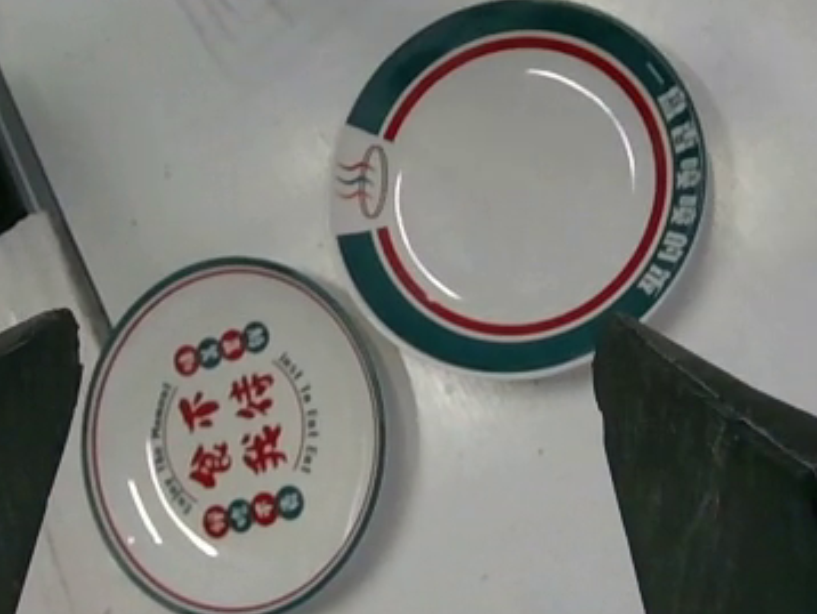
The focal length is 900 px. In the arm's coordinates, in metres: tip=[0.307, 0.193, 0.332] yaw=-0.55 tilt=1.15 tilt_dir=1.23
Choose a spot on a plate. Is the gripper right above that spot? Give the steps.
Plate: pixel (521, 163)
Where the gripper would land: (635, 396)
Error right in the picture ~ -0.052 m
Error up in the picture ~ 0.123 m
Picture right, in the arm's axes = (cos(yaw), sin(yaw)) = (cos(-0.55), sin(-0.55)) = (0.853, -0.523)
Picture up, in the arm's axes = (-sin(yaw), cos(yaw)) = (0.523, 0.853)
Move = error right * picture right + error up * picture up = -0.052 * (0.853, -0.523) + 0.123 * (0.523, 0.853) = (0.020, 0.132) m
Target = tip + move = (0.307, 0.193) + (0.020, 0.132) = (0.327, 0.325) m
Distance to move = sqrt(0.020**2 + 0.132**2) = 0.134 m
Lined up (within 0.02 m)? 0.134 >= 0.02, so no
